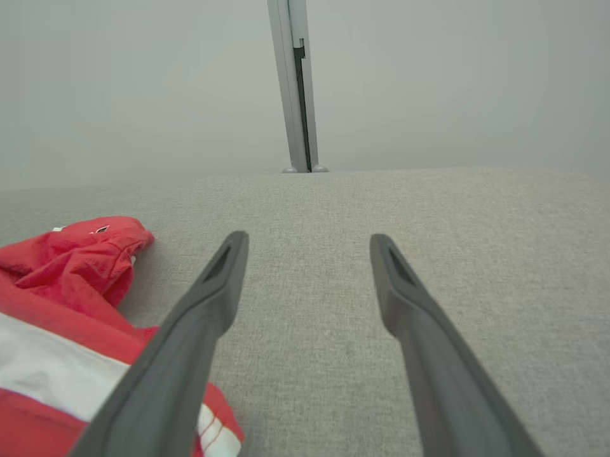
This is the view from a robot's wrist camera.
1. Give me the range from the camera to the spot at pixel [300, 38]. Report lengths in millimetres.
583 millimetres.
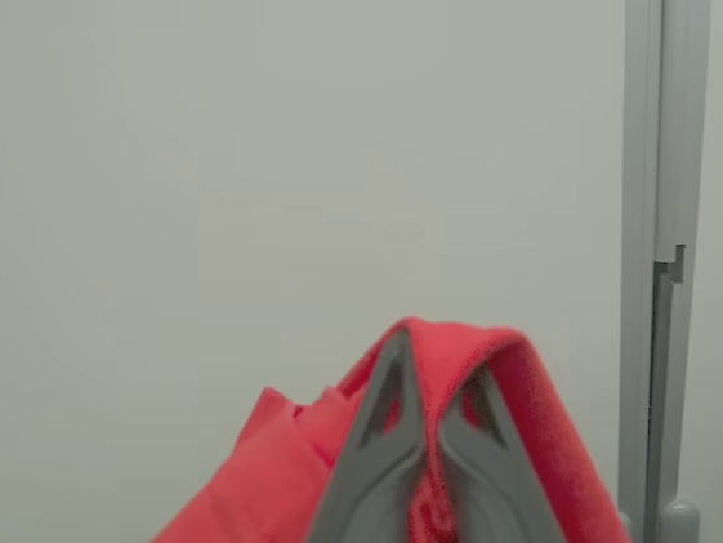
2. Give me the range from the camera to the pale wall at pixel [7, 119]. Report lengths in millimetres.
504 millimetres.
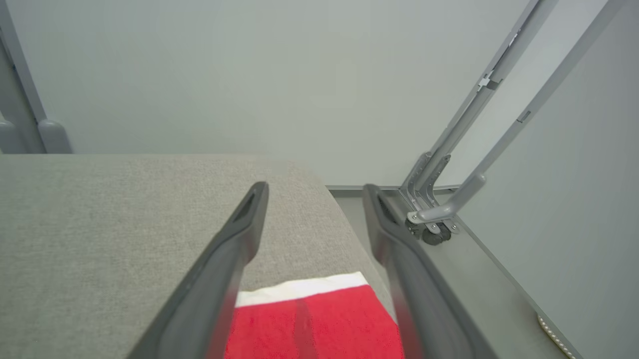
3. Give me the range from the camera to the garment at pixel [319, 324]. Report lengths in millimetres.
182 millimetres.
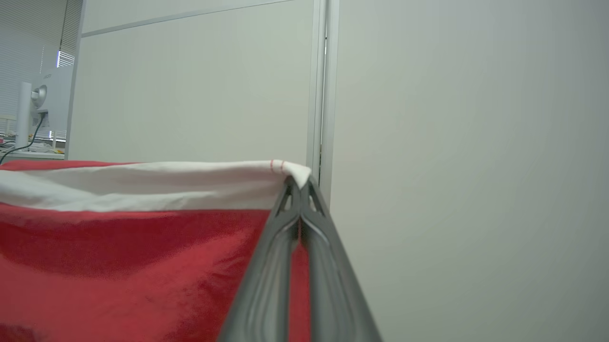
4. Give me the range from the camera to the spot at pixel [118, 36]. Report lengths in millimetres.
848 millimetres.
